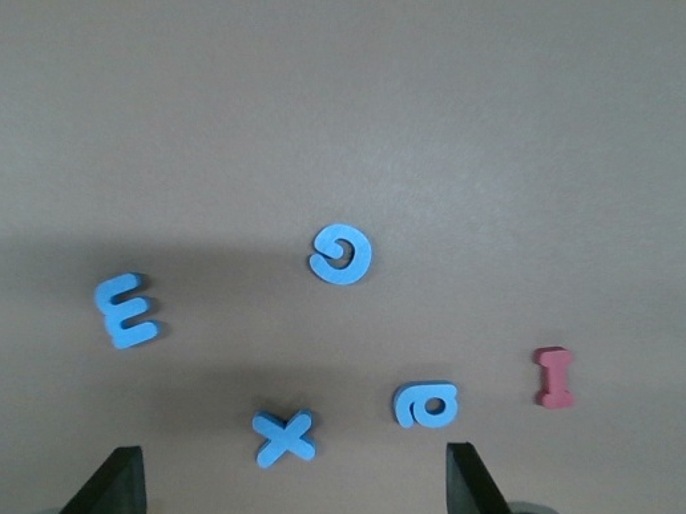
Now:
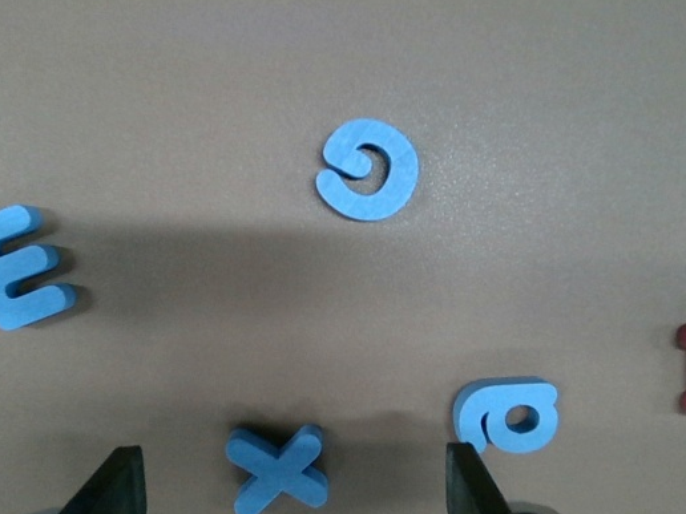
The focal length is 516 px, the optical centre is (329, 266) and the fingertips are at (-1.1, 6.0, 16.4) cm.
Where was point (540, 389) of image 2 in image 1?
[446, 388]
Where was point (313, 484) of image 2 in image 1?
[306, 445]
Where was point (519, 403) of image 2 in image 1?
[433, 396]
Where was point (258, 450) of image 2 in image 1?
[272, 424]
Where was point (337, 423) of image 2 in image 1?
[321, 407]
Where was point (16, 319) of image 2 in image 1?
[126, 342]
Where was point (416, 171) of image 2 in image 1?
[370, 255]
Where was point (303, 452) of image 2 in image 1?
[300, 425]
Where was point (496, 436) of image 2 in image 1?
[419, 416]
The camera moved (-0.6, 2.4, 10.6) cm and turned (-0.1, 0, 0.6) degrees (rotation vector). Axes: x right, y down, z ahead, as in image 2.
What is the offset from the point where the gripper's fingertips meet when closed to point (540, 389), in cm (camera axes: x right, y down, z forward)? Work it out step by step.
Same point in image 1: (446, 388)
Lens distortion: small
Corrected for the turn = (446, 388) rotated by (0.1, 0, -0.6) degrees = (447, 386)
Disparity in x = 447 - 540 = -93 px
Pixels from centre = 447 - 329 = 118 px
Depth = (focal length × move right - pixels from centre × move ahead) / disparity = (516 × (-0.6) - 118 × 10.6) / (-93) = (-309.6 - 1250.8) / (-93) = -1560.4 / (-93) = 16.8 cm
Right of the camera = (x - centre x) × depth / focal length = (540 - 329) × 16.8 / 516 = 6.9 cm
Down from the camera = (y - centre y) × depth / focal length = (389 - 266) × 16.8 / 516 = 4.0 cm
Offset = (right, down, depth) - fingertips = (6.9, 4.0, 16.8) - (-1.1, 6.0, 16.4) = (8.0, -2.0, 0.4) cm
If I closed now, would that point be between the fingertips? no
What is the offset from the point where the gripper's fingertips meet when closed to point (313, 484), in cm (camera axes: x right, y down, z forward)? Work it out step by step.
Same point in image 1: (306, 445)
Lens distortion: small
Corrected for the turn = (306, 445) rotated by (0.1, 0, -0.6) degrees = (308, 444)
Disparity in y = 444 - 484 = -40 px
Pixels from centre = 444 - 266 = 178 px
Depth = (focal length × move down - pixels from centre × move ahead) / disparity = (516 × 2.4 - 178 × 10.6) / (-40) = (1238.4 - 1886.8) / (-40) = -648.4 / (-40) = 16.2 cm
Right of the camera = (x - centre x) × depth / focal length = (313 - 329) × 16.2 / 516 = -0.5 cm
Down from the camera = (y - centre y) × depth / focal length = (484 - 266) × 16.2 / 516 = 6.8 cm
Offset = (right, down, depth) - fingertips = (-0.5, 6.8, 16.2) - (-1.1, 6.0, 16.4) = (0.6, 0.8, -0.2) cm
If I closed now, would that point be between the fingertips? yes
